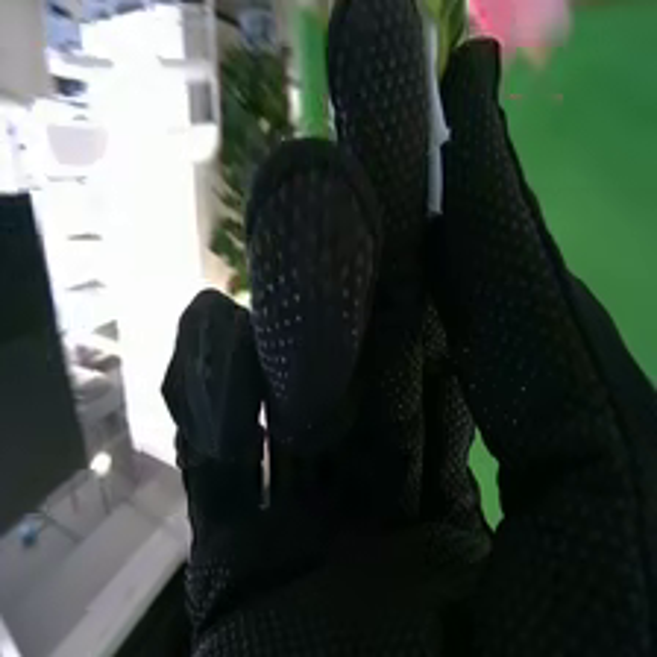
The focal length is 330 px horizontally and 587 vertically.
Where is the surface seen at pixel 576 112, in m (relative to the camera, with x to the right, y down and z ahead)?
(0.682, -0.334, 0.914)

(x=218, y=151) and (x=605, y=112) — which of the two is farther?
(x=218, y=151)

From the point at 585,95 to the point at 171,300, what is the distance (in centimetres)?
286.9

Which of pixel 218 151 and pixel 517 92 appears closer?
pixel 517 92

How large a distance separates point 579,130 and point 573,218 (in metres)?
0.137

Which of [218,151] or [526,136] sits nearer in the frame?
[526,136]

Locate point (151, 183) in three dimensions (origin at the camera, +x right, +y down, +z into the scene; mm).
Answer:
(-1500, -667, 2738)

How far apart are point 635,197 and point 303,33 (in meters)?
1.080

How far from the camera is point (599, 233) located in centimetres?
93.6

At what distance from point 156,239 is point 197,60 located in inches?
36.19

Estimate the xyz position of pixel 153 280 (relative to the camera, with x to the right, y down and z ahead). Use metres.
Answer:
(-1.552, -0.226, 2.883)

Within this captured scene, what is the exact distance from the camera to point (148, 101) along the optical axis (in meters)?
2.630

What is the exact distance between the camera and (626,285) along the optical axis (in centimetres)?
93.5

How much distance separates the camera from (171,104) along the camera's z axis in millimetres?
2576

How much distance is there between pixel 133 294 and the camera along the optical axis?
116.80 inches

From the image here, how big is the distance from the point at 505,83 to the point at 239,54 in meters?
2.335

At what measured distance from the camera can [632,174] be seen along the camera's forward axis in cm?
89.3

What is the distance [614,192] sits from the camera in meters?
0.912

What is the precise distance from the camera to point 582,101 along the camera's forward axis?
35.65 inches

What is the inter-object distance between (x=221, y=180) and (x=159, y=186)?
490 millimetres

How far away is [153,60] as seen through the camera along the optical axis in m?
2.532
